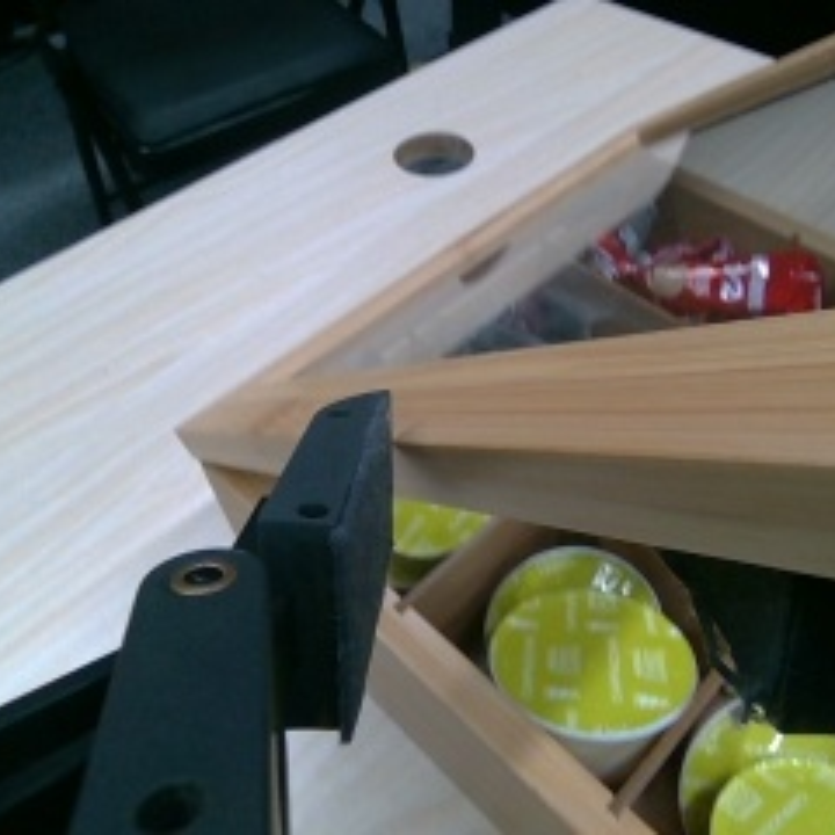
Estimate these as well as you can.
**open gripper how much for the yellow capsule @ [589, 648]? (Unit: mm)**
about 51 mm

**Please tell me the depth of the yellow capsule @ [589, 648] as seen from the camera. (Unit: mm)**
about 199 mm

